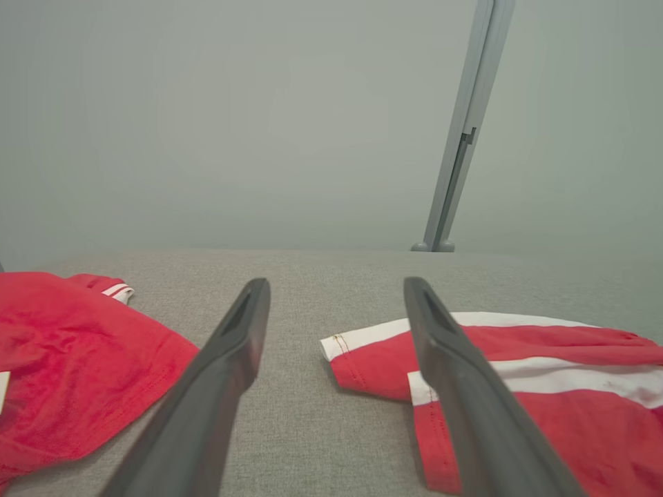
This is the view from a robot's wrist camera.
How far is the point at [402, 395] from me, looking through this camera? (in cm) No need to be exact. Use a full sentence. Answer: The camera sees the point at [402, 395] at a depth of 24 centimeters.
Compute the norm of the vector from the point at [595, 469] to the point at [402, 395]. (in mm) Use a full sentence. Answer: The distance from the point at [595, 469] to the point at [402, 395] is 125 millimeters.
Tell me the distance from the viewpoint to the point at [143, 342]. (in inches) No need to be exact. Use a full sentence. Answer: In camera coordinates, the point at [143, 342] has a depth of 10 inches.
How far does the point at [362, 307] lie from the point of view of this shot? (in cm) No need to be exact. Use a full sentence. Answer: Along the camera's viewing axis, the point at [362, 307] is 35 centimeters out.
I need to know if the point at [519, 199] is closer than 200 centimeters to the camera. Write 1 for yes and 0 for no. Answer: 1
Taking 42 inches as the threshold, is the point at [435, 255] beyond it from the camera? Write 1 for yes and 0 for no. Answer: 0
